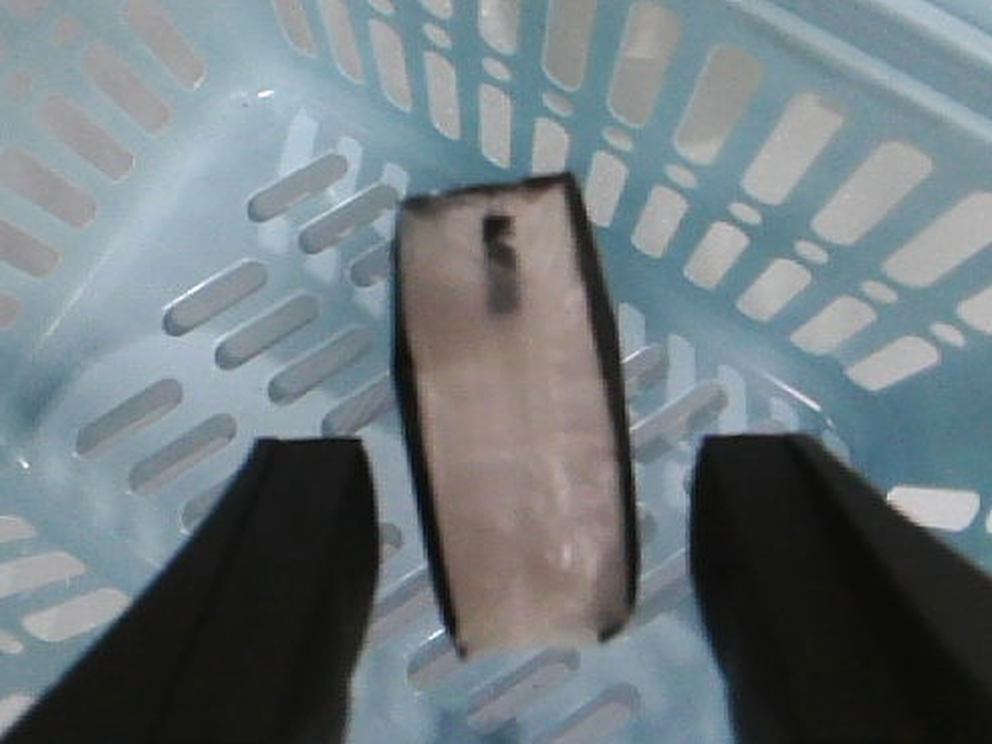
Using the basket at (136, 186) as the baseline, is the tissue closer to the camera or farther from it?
closer

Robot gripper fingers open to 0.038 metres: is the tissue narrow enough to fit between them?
Yes

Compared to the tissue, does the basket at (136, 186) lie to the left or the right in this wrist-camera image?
left

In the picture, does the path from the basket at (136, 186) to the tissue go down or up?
down

